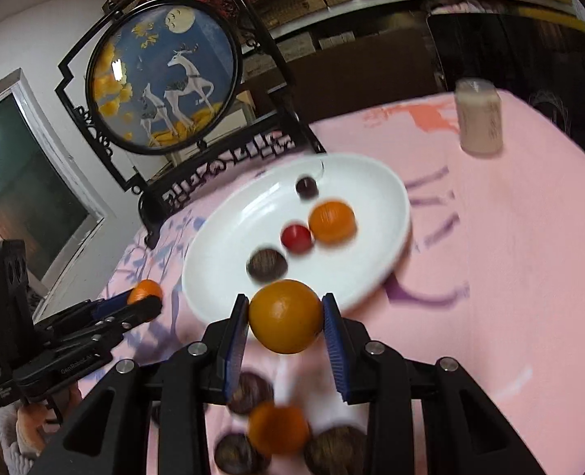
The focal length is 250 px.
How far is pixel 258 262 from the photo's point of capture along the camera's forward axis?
23.9cm

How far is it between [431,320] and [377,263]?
65 mm

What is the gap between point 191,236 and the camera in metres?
0.390

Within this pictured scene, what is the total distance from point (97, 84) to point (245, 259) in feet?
1.426

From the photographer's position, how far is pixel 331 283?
21.3cm

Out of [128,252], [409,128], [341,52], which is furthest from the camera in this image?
[341,52]

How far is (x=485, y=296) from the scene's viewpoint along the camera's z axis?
14.4 centimetres

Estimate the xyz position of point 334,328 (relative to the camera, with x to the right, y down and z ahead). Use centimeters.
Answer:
(1.6, 3.4, 8.9)

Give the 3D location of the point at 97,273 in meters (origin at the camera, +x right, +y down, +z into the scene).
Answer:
(-0.995, 0.186, 0.992)

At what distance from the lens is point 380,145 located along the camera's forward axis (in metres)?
0.353

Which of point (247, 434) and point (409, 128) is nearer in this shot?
point (247, 434)

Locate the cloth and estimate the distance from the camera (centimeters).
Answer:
(468, 256), 17.2 centimeters

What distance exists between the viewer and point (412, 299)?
0.175 meters

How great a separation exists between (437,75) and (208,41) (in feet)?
2.928

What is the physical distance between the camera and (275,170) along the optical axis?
35.4 cm

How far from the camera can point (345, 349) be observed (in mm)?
75

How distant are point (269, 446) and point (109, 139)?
52.7 centimetres

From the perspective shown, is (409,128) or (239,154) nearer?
(409,128)
